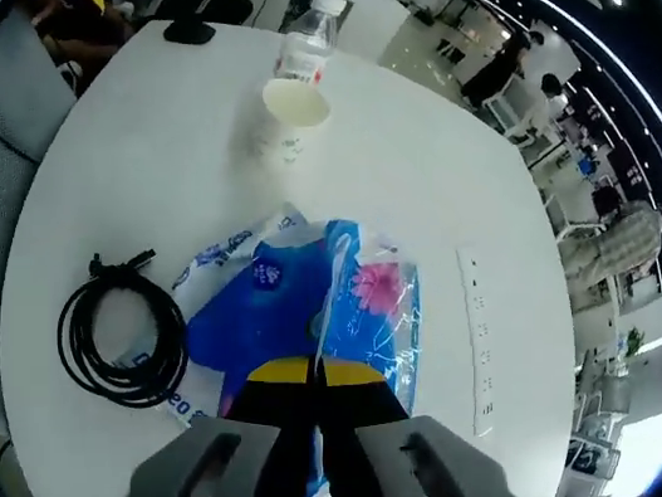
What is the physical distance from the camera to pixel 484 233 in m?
0.417

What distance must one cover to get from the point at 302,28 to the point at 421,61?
3.760 metres

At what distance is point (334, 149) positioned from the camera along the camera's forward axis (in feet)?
1.085

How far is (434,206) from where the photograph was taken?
37.5 centimetres

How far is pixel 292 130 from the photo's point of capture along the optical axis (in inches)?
8.44

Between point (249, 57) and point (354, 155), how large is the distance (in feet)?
0.834

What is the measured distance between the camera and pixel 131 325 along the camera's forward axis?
6.53 inches

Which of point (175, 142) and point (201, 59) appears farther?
point (201, 59)

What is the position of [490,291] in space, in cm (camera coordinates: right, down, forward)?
(25.8, 7.0, 37.0)

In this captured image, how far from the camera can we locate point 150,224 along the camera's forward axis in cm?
20.1

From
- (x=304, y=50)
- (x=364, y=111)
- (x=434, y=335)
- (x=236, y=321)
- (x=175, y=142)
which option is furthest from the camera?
(x=364, y=111)

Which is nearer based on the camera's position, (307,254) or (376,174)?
(307,254)

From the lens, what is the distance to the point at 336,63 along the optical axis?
1.424 ft

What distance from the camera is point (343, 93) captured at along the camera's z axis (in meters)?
0.396

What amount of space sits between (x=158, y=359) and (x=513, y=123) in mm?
2917

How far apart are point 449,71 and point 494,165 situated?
4007mm

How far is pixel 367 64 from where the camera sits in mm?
487

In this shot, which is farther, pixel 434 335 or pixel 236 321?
pixel 434 335

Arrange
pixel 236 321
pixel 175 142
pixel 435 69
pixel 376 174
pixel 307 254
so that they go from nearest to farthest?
pixel 307 254
pixel 236 321
pixel 175 142
pixel 376 174
pixel 435 69

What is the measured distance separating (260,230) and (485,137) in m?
0.702

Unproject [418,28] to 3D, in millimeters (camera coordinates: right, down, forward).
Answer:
(1742, -4096, 3505)

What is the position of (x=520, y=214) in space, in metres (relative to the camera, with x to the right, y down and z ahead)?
(0.478, -0.080, 0.539)

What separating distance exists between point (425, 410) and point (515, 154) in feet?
2.874
